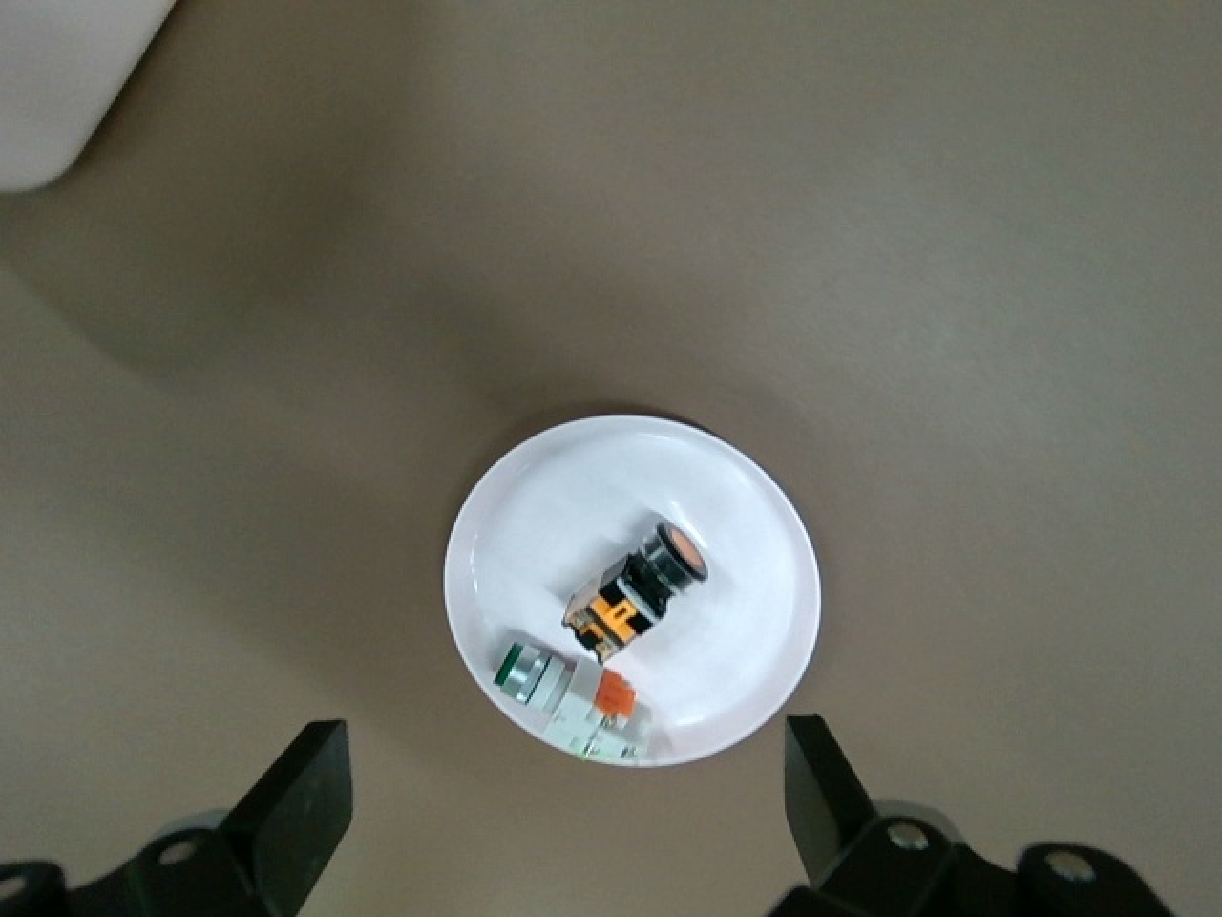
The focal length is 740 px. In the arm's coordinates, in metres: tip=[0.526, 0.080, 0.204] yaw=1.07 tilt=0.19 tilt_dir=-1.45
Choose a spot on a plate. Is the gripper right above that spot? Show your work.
Plate: pixel (575, 497)
Going straight down, the gripper lands at: (651, 494)
Error right in the picture ≈ -0.036 m
Error up in the picture ≈ -0.003 m
Picture right, in the arm's axes = (cos(yaw), sin(yaw)) = (cos(1.07), sin(1.07)) = (0.480, 0.877)
Picture up, in the arm's axes = (-sin(yaw), cos(yaw)) = (-0.877, 0.480)
Move = error right · picture right + error up · picture up = -0.036 · (0.480, 0.877) + (-0.003) · (-0.877, 0.480) = (-0.015, -0.033) m
Target = tip + move = (0.526, 0.080) + (-0.015, -0.033) = (0.511, 0.047) m
Length of the move = √((-0.015)² + (-0.033)²) = 0.036 m
Lined up (within 0.02 m)? 0.036 ≥ 0.02, so no
